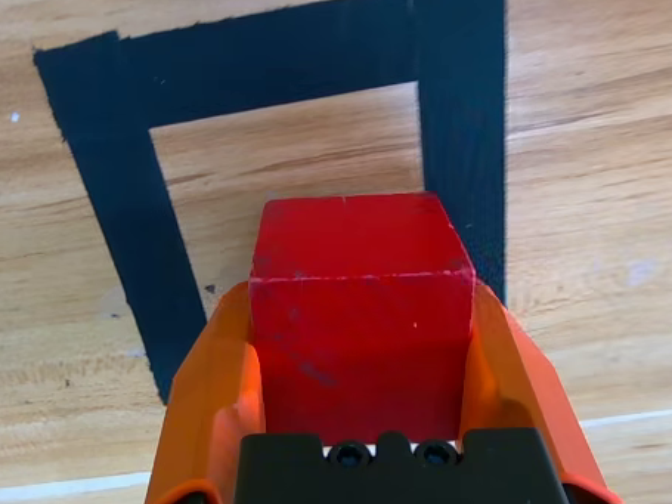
### Quick one: depth of the red cube at (x=359, y=328)? (in centimeters)
About 11 centimeters.

### What's the z-distance of pixel (x=398, y=497) from the camera? (in centimeters)
About 7 centimeters.

### Quick one: depth of pixel (x=451, y=390)? (in centimeters)
About 12 centimeters.

### From the camera's point of view, is pixel (x=120, y=274) more than 33 centimeters away? Reply YES or NO.
NO.

### Pixel (x=632, y=275) closer than 30 centimeters to the lens? Reply YES or NO.
YES.

### Which object lies further away from the lens, pixel (x=204, y=62) or pixel (x=201, y=484)?
Pixel (x=204, y=62).

